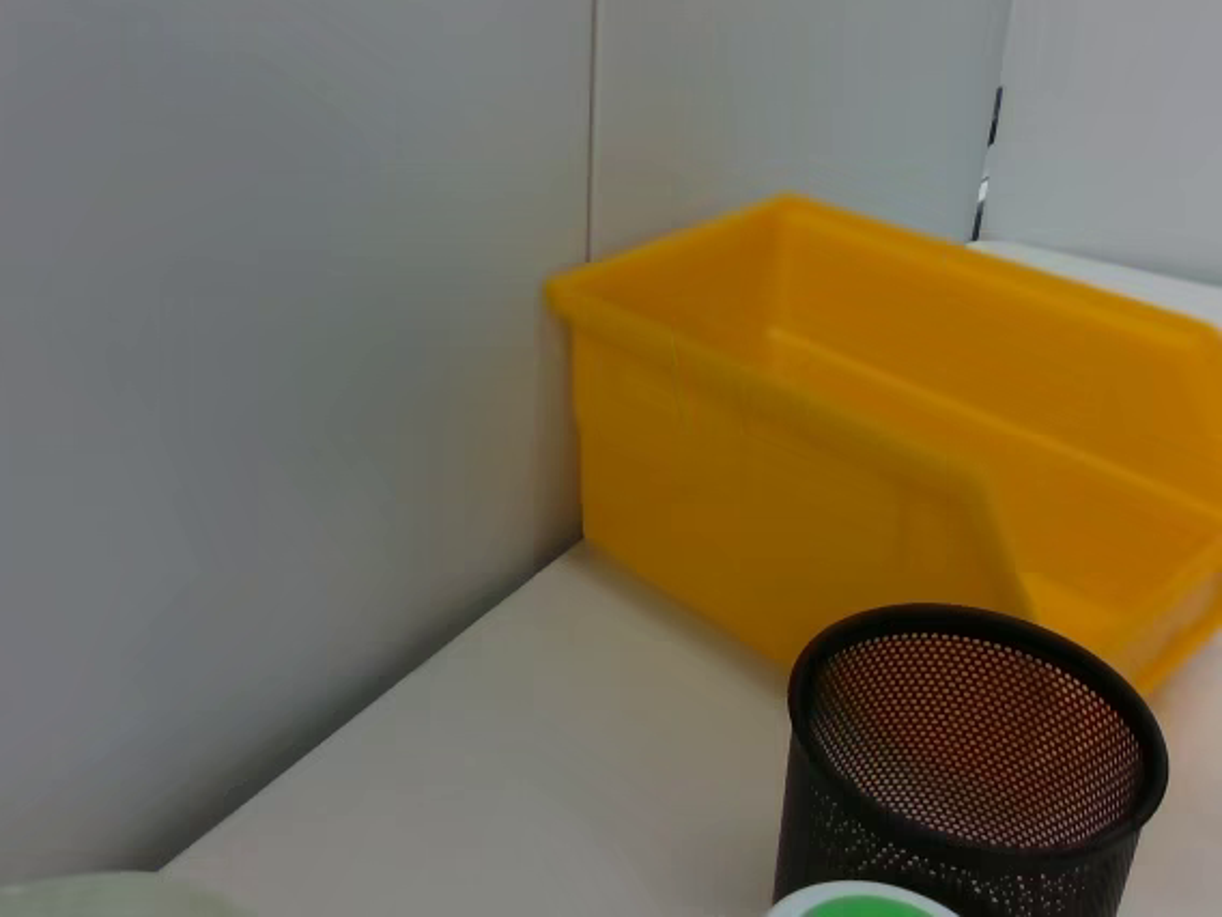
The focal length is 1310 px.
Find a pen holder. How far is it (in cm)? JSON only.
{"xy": [975, 767], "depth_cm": 35.2}
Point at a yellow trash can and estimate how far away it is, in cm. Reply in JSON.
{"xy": [881, 468], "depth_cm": 39.4}
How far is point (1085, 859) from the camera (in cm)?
27.2
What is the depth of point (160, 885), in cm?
32.4
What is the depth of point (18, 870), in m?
0.375
